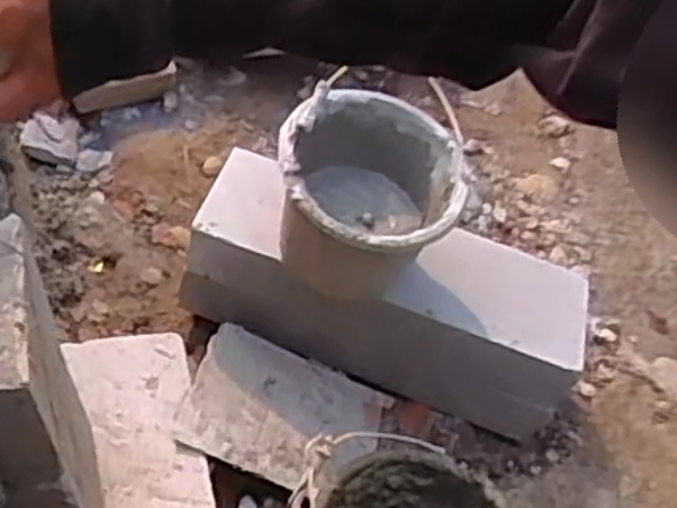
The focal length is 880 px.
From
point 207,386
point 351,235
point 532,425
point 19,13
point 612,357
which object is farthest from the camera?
point 612,357

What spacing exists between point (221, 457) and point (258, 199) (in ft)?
1.221

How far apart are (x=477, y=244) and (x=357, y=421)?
320 mm

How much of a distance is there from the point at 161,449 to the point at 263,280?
274 mm

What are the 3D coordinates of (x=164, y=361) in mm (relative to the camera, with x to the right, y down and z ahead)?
(-253, 157, 1278)

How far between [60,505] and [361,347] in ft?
1.824

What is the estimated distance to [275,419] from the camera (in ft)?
4.151

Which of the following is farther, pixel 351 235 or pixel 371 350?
pixel 371 350

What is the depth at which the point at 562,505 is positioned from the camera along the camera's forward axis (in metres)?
1.365

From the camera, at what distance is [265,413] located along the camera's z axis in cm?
126.5

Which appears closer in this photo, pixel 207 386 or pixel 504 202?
pixel 207 386

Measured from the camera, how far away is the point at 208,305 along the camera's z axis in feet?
4.441

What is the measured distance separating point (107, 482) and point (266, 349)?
0.997 ft

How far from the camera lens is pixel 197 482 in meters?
1.181

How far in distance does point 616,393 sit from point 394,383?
398 mm

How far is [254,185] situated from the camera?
131.1 cm

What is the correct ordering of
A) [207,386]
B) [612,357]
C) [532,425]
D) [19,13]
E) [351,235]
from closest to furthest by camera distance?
[19,13] → [351,235] → [207,386] → [532,425] → [612,357]

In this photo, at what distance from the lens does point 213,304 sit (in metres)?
1.348

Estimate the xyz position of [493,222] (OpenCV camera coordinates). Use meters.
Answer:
(0.286, -0.058, 1.649)

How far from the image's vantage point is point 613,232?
1.670m

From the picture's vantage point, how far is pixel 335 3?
0.383m

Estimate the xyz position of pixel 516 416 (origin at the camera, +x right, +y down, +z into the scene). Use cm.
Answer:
(27.0, 24.6, 136.7)
